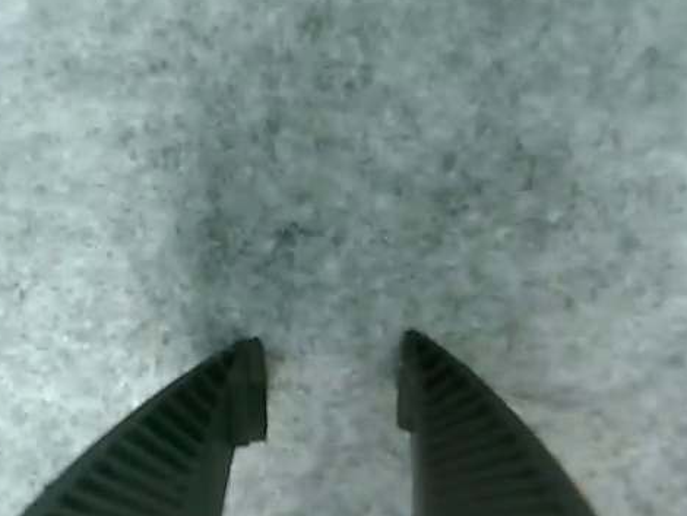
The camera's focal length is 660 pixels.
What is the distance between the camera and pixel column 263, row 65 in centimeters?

10.3

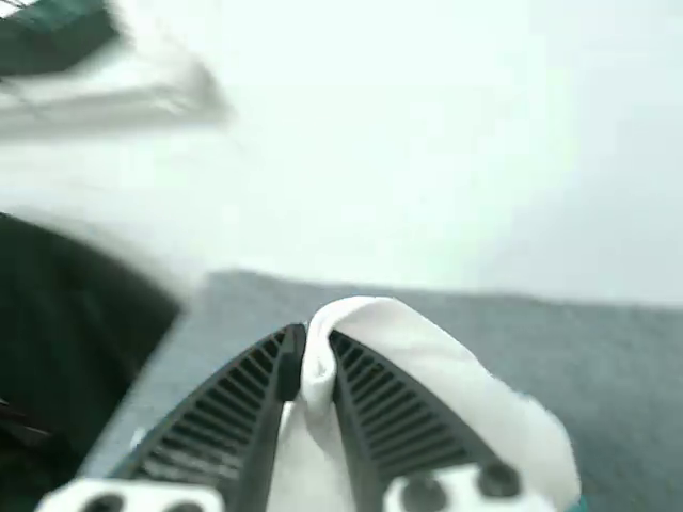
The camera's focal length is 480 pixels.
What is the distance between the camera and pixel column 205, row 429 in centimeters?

9.2

